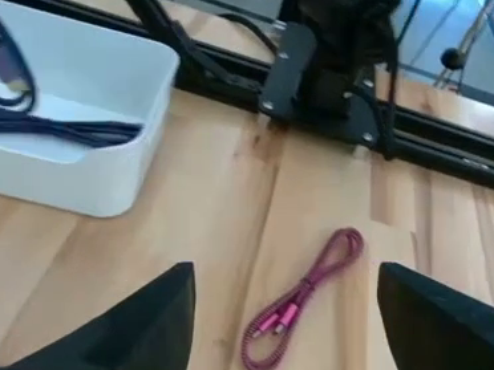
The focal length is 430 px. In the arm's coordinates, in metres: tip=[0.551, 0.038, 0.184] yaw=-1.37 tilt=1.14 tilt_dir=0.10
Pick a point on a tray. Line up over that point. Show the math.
Tray: pixel (116, 162)
Where the gripper would land: below the image
Error right in the image ≈ -0.079 m
Error up in the image ≈ 0.158 m
Image right, in the arm's axes = (cos(yaw), sin(yaw)) = (cos(-1.37), sin(-1.37)) = (0.199, -0.980)
Image up, in the arm's axes = (-sin(yaw), cos(yaw)) = (0.980, 0.199)
Move = error right × image right + error up × image up = -0.079 × (0.199, -0.980) + 0.158 × (0.980, 0.199) = (0.139, 0.109) m
Target = tip + move = (0.551, 0.038) + (0.139, 0.109) = (0.690, 0.147) m
Distance to move = √(0.139² + 0.109²) = 0.177 m
Lined up before moving (within 0.02 m)? 0.177 ≥ 0.02, so no
